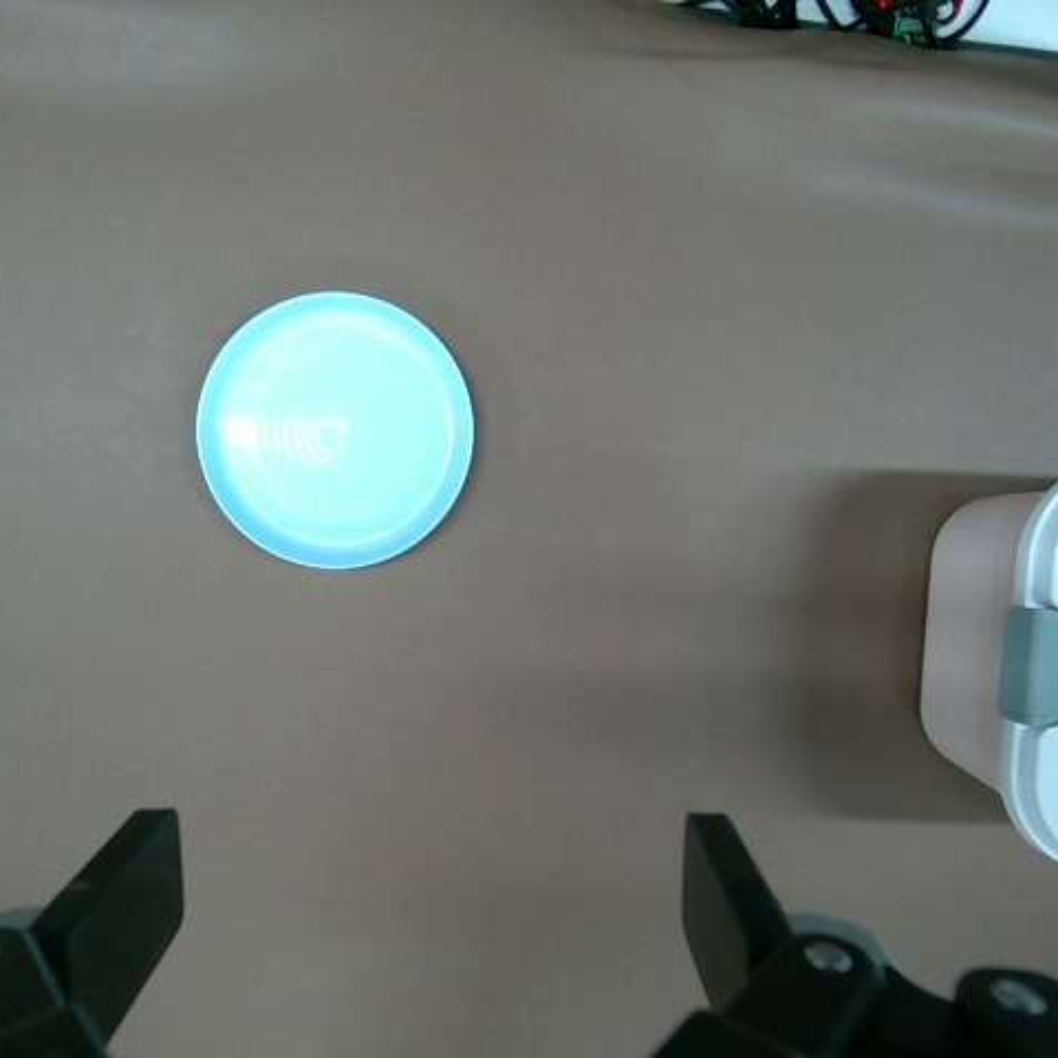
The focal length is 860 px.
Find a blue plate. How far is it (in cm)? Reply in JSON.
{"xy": [333, 402], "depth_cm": 58.6}
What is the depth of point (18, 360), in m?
0.576
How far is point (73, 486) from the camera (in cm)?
58.2
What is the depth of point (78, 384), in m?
0.579
